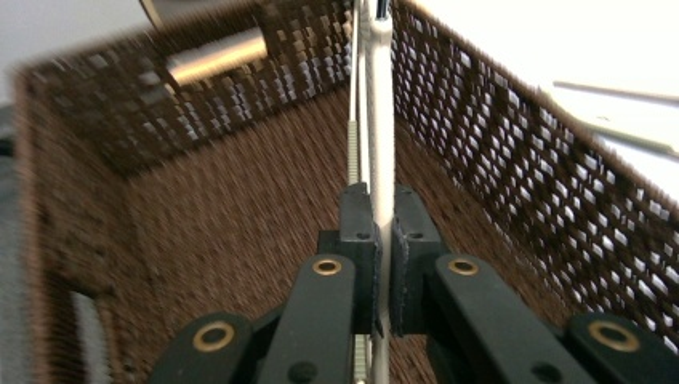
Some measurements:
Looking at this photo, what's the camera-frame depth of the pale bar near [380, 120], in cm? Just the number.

8.5

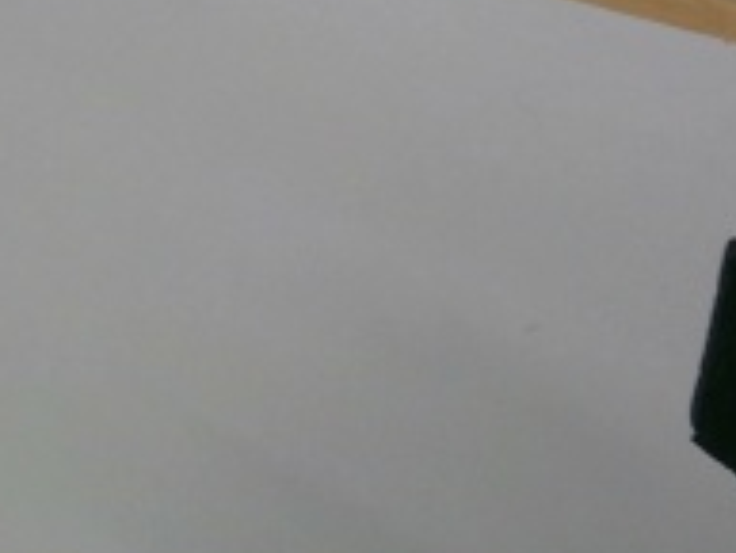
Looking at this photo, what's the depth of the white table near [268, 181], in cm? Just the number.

32.5

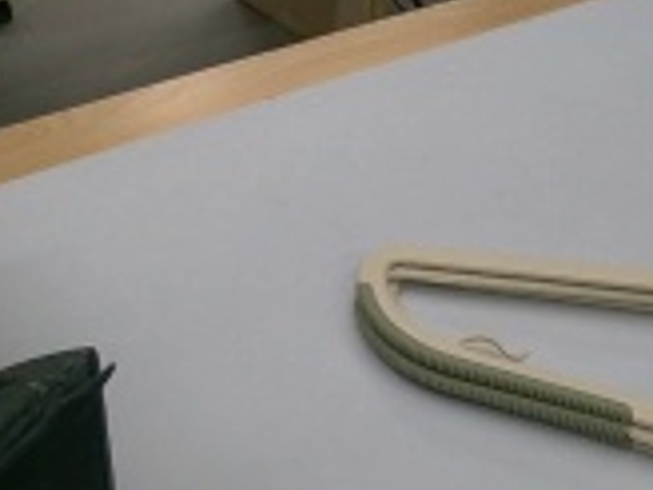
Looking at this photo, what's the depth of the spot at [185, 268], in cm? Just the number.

38.6

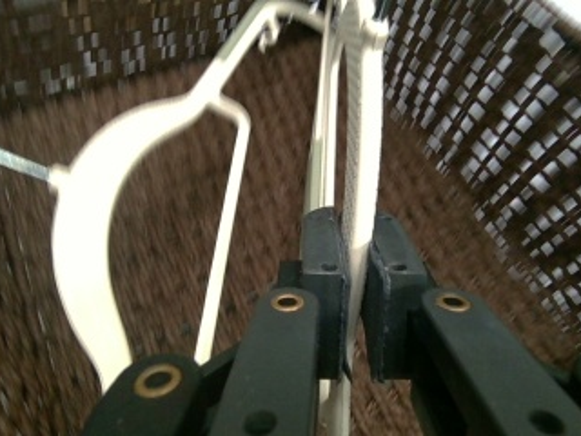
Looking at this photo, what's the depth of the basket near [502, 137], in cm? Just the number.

20.4

